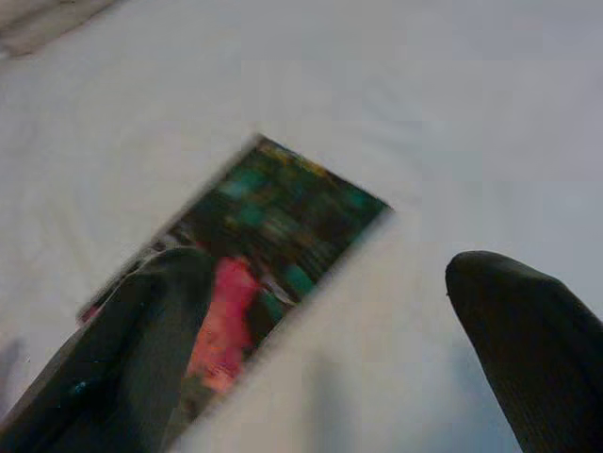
From the look of it, the spot at x=177, y=243 is 306 mm from the camera.
From the look of it, the spot at x=541, y=409 is 68 mm from the camera.
The depth at the spot at x=452, y=133 is 276 mm.
From the camera's viewpoint, the farther of the spot at x=170, y=223 and the spot at x=229, y=104 is the spot at x=229, y=104.
The direct distance between the spot at x=452, y=133 and the spot at x=475, y=179 works out to 46 mm.
The depth at the spot at x=475, y=179 is 248 mm.
